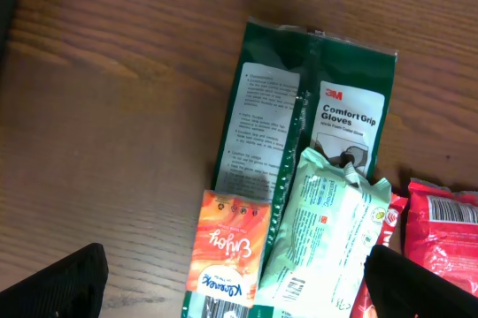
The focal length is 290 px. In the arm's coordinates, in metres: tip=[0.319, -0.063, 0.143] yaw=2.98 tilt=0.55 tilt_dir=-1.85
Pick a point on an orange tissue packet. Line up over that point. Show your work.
Orange tissue packet: pixel (233, 228)
Where the gripper would land: (221, 220)
Offset right in the image ≈ 0.008 m
Offset up in the image ≈ -0.006 m
Image right, in the arm's axes = (cos(yaw), sin(yaw)) = (cos(2.98), sin(2.98)) = (-0.987, 0.161)
Image up, in the arm's axes = (-sin(yaw), cos(yaw)) = (-0.161, -0.987)
Move = offset right * image right + offset up * image up = 0.008 * (-0.987, 0.161) + (-0.006) * (-0.161, -0.987) = (-0.007, 0.007) m
Target = tip + move = (0.319, -0.063) + (-0.007, 0.007) = (0.312, -0.056) m
Length of the move = sqrt((-0.007)^2 + 0.007^2) = 0.010 m
Already lined up (within 0.02 m)? 0.010 < 0.02, so yes
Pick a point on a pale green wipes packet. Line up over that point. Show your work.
Pale green wipes packet: pixel (336, 207)
Where the gripper would land: (221, 220)
Offset right in the image ≈ 0.087 m
Offset up in the image ≈ 0.009 m
Image right, in the arm's axes = (cos(yaw), sin(yaw)) = (cos(2.98), sin(2.98)) = (-0.987, 0.161)
Image up, in the arm's axes = (-sin(yaw), cos(yaw)) = (-0.161, -0.987)
Move = offset right * image right + offset up * image up = 0.087 * (-0.987, 0.161) + 0.009 * (-0.161, -0.987) = (-0.087, 0.005) m
Target = tip + move = (0.319, -0.063) + (-0.087, 0.005) = (0.232, -0.058) m
Length of the move = sqrt((-0.087)^2 + 0.005^2) = 0.087 m
Already lined up (within 0.02 m)? 0.087 >= 0.02, so no
